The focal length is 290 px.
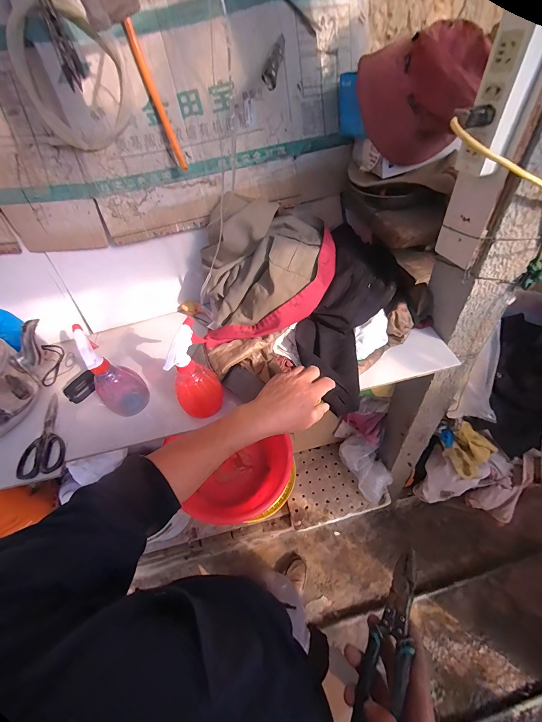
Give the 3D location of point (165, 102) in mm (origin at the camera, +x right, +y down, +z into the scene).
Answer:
(-208, -511, 574)

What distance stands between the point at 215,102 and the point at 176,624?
2.671 feet

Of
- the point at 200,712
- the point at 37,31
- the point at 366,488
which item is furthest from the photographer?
the point at 366,488

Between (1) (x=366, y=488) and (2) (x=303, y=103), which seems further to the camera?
(1) (x=366, y=488)

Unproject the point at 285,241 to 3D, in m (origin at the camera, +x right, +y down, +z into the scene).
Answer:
(0.029, -0.239, 0.578)

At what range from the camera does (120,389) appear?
1.928ft

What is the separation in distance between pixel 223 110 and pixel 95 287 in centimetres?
49.3

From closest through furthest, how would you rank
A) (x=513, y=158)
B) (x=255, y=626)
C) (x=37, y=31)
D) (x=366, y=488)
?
(x=255, y=626) < (x=513, y=158) < (x=37, y=31) < (x=366, y=488)

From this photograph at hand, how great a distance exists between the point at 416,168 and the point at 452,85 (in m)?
0.129

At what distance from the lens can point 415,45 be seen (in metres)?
0.504

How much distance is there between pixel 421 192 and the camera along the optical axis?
1.990 feet

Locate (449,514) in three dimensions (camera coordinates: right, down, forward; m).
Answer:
(0.795, 0.685, 1.294)

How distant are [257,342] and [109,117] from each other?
518 mm

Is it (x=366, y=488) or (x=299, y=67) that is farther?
(x=366, y=488)

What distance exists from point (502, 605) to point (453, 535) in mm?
250

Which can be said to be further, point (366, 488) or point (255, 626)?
point (366, 488)

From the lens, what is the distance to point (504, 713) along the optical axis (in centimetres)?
98.2

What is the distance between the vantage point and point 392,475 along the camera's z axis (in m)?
1.050

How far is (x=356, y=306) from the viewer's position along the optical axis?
0.582 metres

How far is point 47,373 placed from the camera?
0.690m

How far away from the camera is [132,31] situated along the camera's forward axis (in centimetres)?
51.5

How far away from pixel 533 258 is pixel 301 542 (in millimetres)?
1282

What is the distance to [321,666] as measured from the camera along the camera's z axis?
0.372 meters
